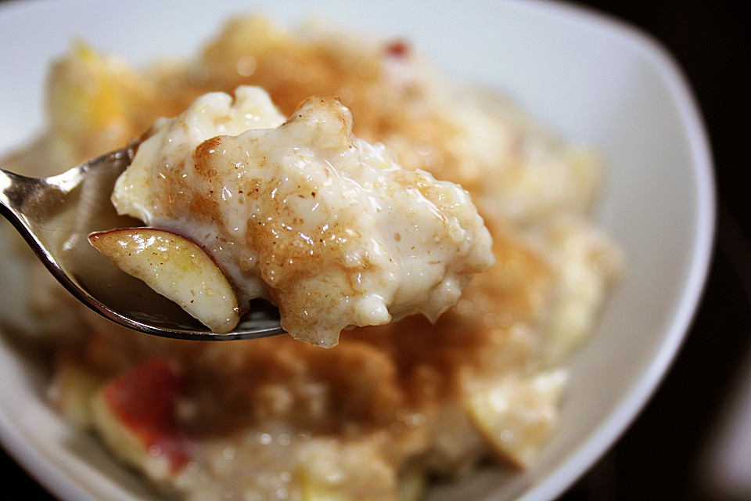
<question>please estimate depth for the apple slice at pixel (173, 272)</question>
<answer>Somewhere near 125 mm.</answer>
<question>Can you tell how far point (176, 174) is from the camera?</question>
<answer>128 mm from the camera.</answer>
<question>If I drew a straight line from point (151, 243) to the apple slice at pixel (173, 272), how long would it be?</question>
<answer>roughly 5 mm</answer>
<question>how far is it point (200, 228) to point (176, 174)</question>
<answer>8 mm</answer>
<question>Depth of point (200, 228) from the viewer?</question>
<answer>Estimated at 128 mm.</answer>
<question>Guess how far point (151, 243) is from the lens.</question>
<answer>Depth: 125 mm.</answer>
